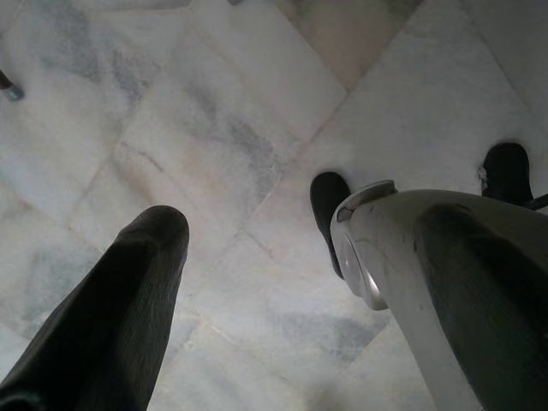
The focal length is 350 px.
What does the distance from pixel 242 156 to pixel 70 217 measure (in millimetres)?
323

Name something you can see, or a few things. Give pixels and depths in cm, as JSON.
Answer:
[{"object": "pale tiled floor", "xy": [215, 128], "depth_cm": 56.9}]

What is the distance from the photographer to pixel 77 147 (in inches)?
23.11

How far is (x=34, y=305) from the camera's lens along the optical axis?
0.636 meters

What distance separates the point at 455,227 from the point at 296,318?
21.90 inches

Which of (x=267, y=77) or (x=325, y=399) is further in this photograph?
(x=325, y=399)

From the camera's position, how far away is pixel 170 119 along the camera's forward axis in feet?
1.872

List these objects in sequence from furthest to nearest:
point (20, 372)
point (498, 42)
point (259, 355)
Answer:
point (259, 355) > point (498, 42) > point (20, 372)

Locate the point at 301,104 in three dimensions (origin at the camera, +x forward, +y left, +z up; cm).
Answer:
(55.5, -3.9, 15.9)

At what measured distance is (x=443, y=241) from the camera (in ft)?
0.281

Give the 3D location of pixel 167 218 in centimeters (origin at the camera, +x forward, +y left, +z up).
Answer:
(9.1, 2.9, -0.4)

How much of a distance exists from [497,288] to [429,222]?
0.105 ft

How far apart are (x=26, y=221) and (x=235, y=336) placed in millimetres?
423

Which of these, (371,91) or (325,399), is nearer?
(371,91)

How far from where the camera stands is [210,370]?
0.633 metres

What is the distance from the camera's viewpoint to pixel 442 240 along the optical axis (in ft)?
0.284

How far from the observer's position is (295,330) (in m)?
0.611

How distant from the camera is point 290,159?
1.866 ft
